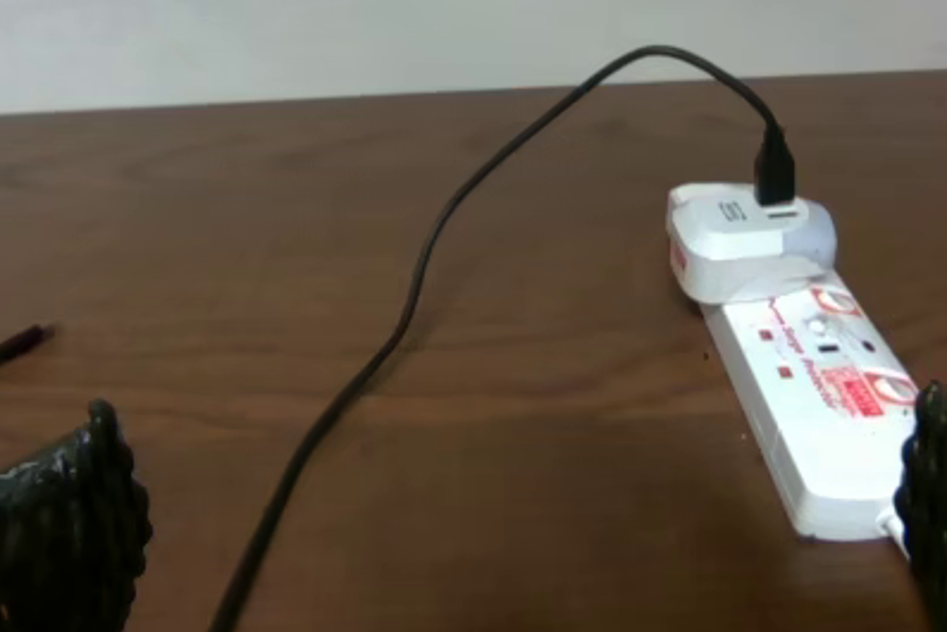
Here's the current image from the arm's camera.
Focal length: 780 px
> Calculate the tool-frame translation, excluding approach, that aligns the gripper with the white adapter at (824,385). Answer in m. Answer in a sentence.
It's 0.121 m right and 0.115 m down in the gripper's frame.
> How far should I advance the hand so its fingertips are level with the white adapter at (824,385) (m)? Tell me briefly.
0.171 m forward.
